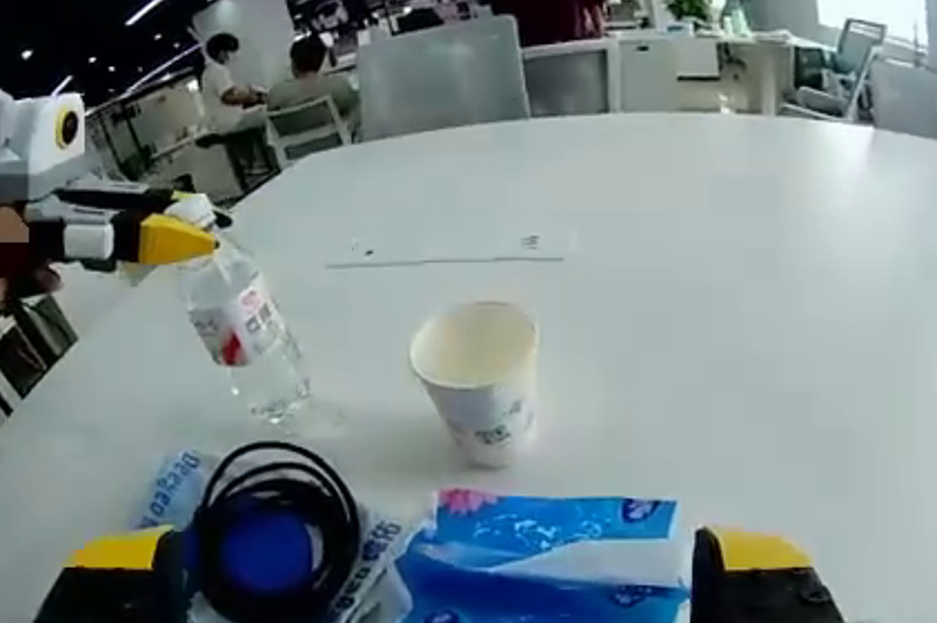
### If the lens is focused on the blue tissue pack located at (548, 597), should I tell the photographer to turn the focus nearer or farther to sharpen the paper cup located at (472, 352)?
farther

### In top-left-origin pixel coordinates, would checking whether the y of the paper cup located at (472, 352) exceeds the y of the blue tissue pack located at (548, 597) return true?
no

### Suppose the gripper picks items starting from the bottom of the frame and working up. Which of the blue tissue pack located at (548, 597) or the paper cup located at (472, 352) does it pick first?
the blue tissue pack

